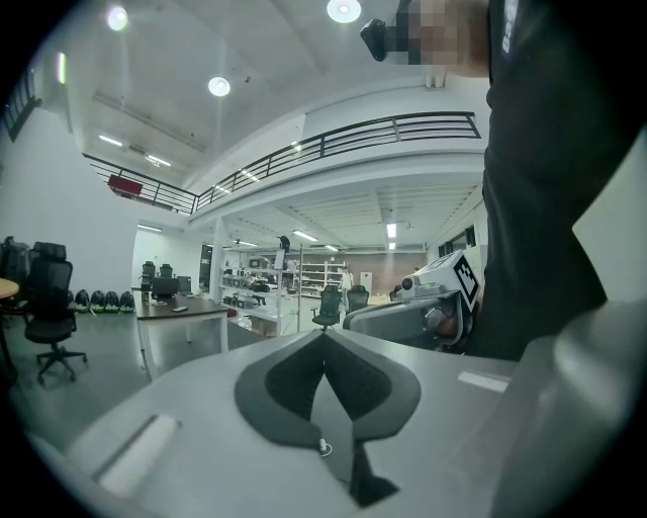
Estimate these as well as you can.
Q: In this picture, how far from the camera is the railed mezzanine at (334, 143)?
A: Depth: 234.4 cm.
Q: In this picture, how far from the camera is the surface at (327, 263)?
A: Depth: 680.2 cm.
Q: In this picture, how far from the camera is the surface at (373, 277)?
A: Depth: 660.9 cm.
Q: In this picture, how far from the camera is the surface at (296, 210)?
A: Depth: 358.6 cm.
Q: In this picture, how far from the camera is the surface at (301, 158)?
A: Depth: 262.7 cm.
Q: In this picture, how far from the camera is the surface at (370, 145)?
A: Depth: 203.8 cm.
